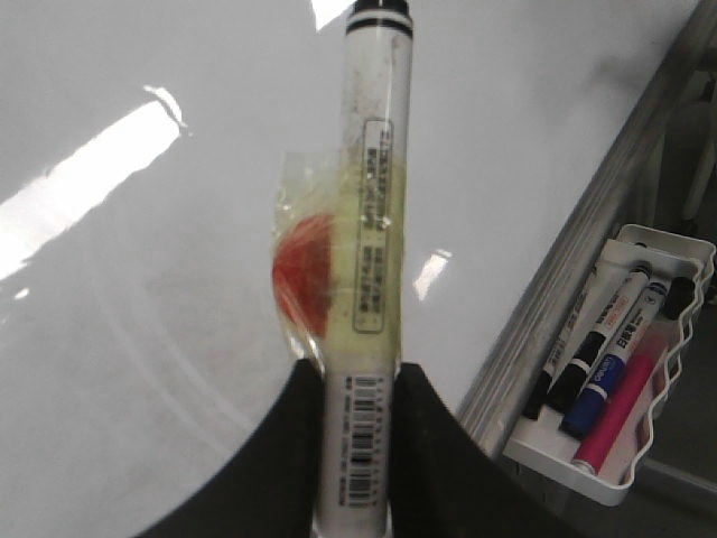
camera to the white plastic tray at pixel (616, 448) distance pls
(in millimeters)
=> 342 millimeters.
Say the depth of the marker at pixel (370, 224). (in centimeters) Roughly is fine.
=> 10 centimeters.
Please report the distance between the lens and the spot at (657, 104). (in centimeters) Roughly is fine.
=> 31 centimeters.
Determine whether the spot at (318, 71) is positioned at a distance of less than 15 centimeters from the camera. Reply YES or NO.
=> NO.
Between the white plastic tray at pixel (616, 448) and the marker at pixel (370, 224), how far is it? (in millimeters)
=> 314 millimeters.
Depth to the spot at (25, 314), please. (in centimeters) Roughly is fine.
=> 16 centimeters.
